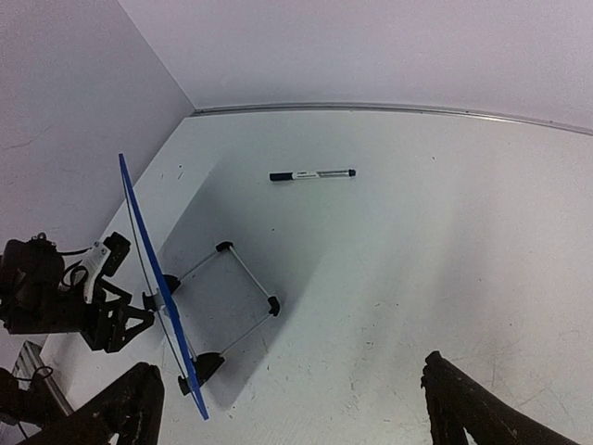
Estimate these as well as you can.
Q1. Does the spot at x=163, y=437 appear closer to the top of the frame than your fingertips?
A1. no

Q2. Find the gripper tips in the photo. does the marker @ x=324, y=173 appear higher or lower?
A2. higher

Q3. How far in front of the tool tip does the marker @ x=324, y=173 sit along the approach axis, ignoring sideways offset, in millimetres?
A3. 401

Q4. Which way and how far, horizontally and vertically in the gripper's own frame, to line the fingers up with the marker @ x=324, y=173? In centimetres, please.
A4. 5.2 right, 5.8 down

